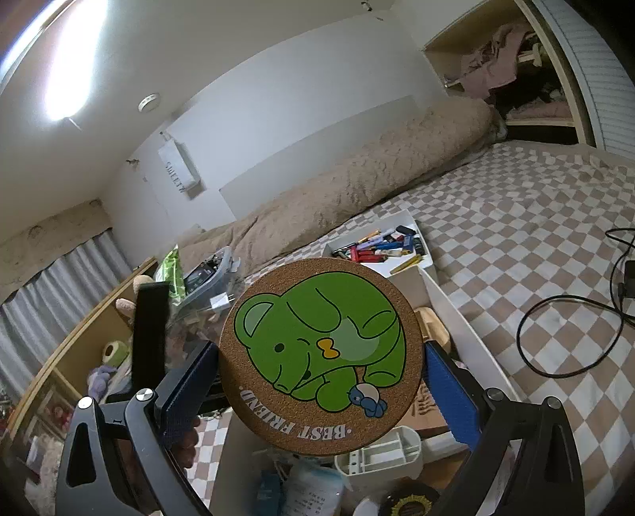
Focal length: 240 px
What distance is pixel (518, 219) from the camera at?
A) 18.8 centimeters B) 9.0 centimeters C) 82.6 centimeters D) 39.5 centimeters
D

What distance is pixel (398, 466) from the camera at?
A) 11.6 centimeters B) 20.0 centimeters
A

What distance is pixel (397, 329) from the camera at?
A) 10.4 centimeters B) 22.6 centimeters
A

